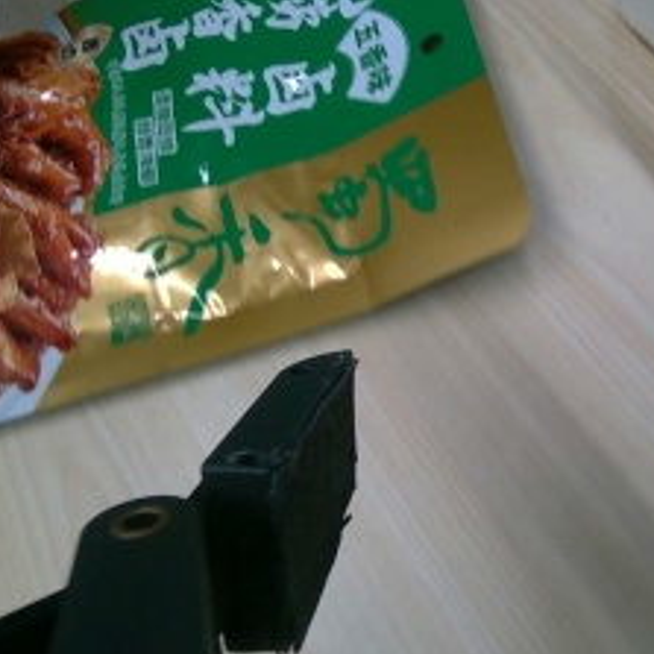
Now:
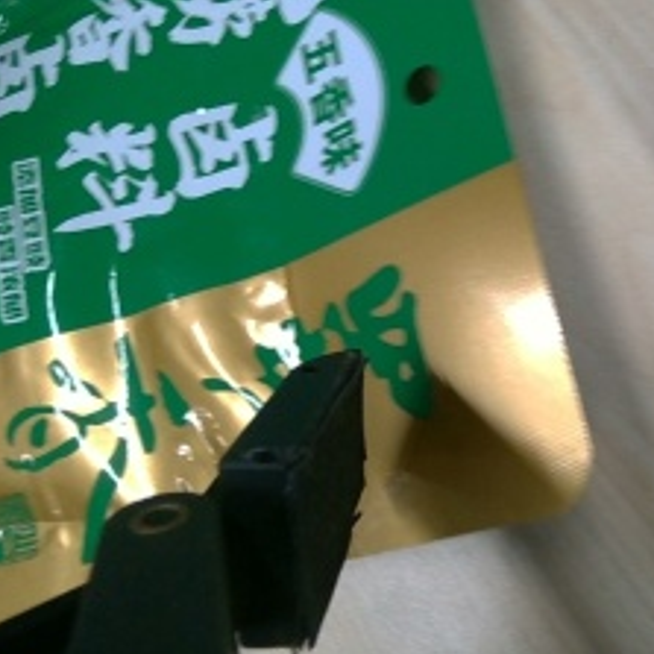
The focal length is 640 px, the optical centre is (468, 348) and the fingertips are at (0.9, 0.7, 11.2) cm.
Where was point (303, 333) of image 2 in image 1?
[352, 184]
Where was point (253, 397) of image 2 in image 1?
[318, 224]
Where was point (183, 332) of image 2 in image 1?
[266, 191]
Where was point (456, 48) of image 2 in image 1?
[452, 22]
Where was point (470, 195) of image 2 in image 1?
[461, 100]
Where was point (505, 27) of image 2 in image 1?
[479, 22]
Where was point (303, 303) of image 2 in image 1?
[351, 166]
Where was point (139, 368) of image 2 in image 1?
[235, 212]
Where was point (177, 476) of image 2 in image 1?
[257, 278]
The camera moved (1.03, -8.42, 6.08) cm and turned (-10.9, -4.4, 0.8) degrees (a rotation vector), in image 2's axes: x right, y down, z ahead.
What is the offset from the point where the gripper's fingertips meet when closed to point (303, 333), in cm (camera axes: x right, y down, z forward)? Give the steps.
In image 1: (352, 184)
Lens distortion: small
With the camera's turn undone = (352, 184) rotated by (10.9, 4.4, -0.8) degrees = (393, 50)
Disparity in y = 50 - 333 = -283 px
Pixels from centre = 50 - 348 = -298 px
Depth = (focal length · move down - pixels from centre · move ahead) / disparity = (640 · (-8.42) - (-298) · 6.08) / (-283) = (-5388.8 - (-1811.84)) / (-283) = -3576.96 / (-283) = 12.6 cm
Right of the camera = (x - centre x) · depth / focal length = (303 - 468) · 12.6 / 640 = -3.2 cm
Down from the camera = (y - centre y) · depth / focal length = (333 - 348) · 12.6 / 640 = -0.3 cm
Offset = (right, down, depth) - fingertips = (-3.2, -0.3, 12.6) - (0.9, 0.7, 11.2) = (-4.1, -1.0, 1.4) cm
Is that point where the fingertips would close? no
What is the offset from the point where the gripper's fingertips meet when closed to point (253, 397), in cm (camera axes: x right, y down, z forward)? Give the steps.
In image 1: (318, 224)
Lens distortion: small
With the camera's turn undone = (318, 224) rotated by (10.9, 4.4, -0.8) degrees = (360, 96)
Disparity in y = 96 - 397 = -301 px
Pixels from centre = 96 - 348 = -252 px
Depth = (focal length · move down - pixels from centre · move ahead) / disparity = (640 · (-8.42) - (-252) · 6.08) / (-301) = (-5388.8 - (-1532.16)) / (-301) = -3856.64 / (-301) = 12.8 cm
Right of the camera = (x - centre x) · depth / focal length = (253 - 468) · 12.8 / 640 = -4.3 cm
Down from the camera = (y - centre y) · depth / focal length = (397 - 348) · 12.8 / 640 = 1.0 cm
Offset = (right, down, depth) - fingertips = (-4.3, 1.0, 12.8) - (0.9, 0.7, 11.2) = (-5.2, 0.3, 1.6) cm
Is that point where the fingertips would close? no
